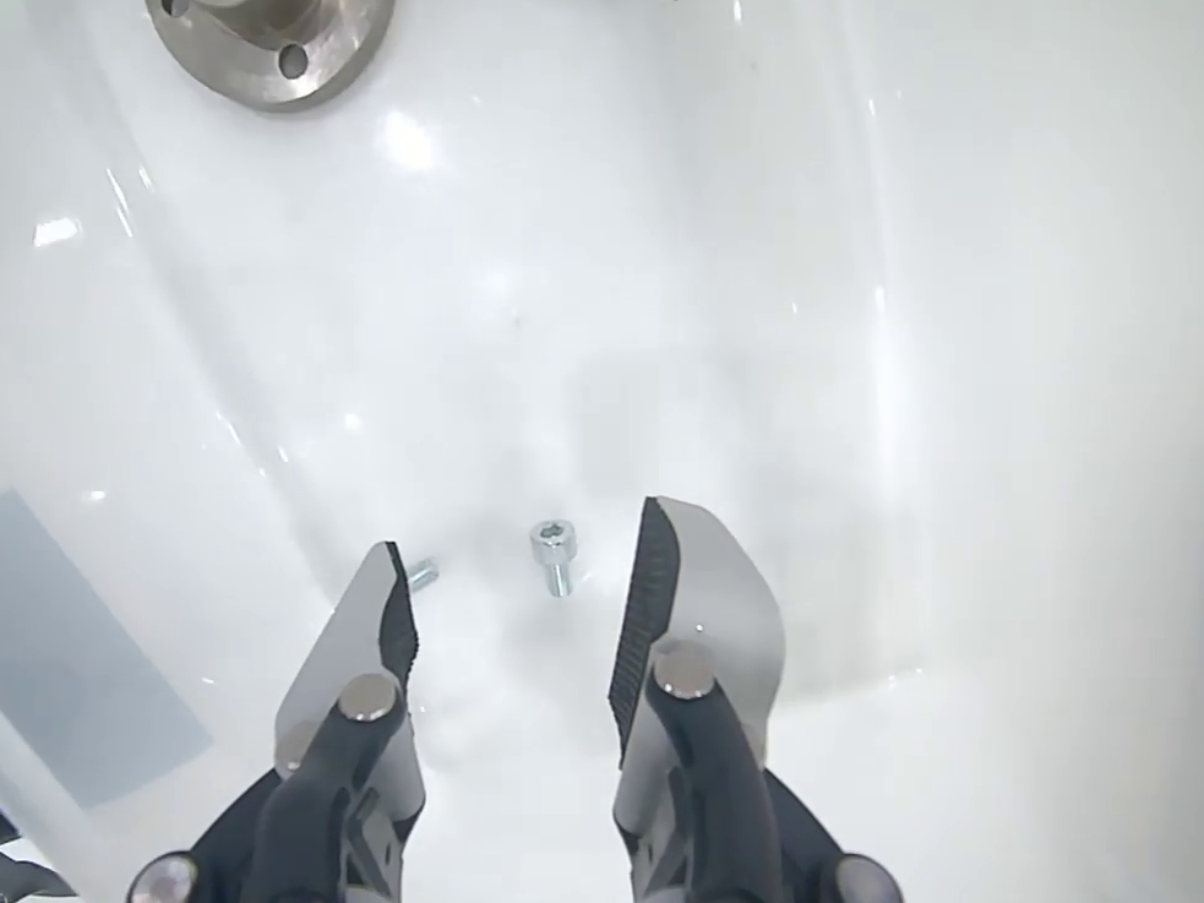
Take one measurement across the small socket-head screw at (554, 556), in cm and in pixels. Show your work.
Real size ~ 2.4 cm
Endpoints: (552, 520), (558, 597)
Size in the image = sqrt((558 - 552)**2 + (597 - 520)**2) = 77 px
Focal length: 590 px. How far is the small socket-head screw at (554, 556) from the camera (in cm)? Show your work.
Distance from the camera = focal length * real size / size in the image = 590 * 2.4 / 77 = 18.4 cm
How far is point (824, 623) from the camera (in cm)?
17.8
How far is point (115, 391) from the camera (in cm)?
16.9
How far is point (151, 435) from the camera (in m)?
0.173
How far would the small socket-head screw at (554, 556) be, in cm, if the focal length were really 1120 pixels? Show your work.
Distance from the camera = focal length * real size / size in the image = 1120 * 2.4 / 77 = 34.9 cm
